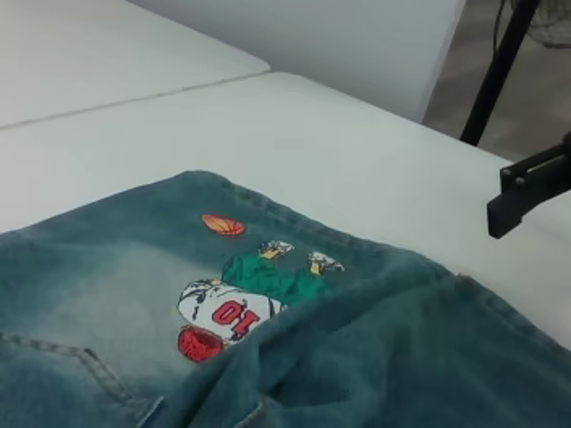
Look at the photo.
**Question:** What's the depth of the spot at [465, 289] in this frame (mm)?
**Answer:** 570

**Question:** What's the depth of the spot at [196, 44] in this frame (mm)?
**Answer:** 960

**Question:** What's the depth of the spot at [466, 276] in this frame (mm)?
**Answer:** 580

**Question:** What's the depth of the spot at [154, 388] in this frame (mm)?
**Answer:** 417

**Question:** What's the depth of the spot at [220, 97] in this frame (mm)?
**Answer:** 820

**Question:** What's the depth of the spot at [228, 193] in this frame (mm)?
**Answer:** 634

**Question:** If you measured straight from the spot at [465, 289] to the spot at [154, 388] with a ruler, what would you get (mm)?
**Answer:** 222

